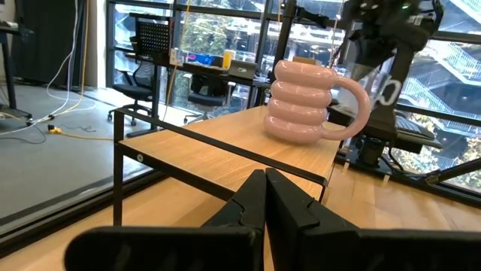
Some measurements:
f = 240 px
For the mug at pixel [299, 102], is its width over 9 in?
A. No
B. Yes
Answer: A
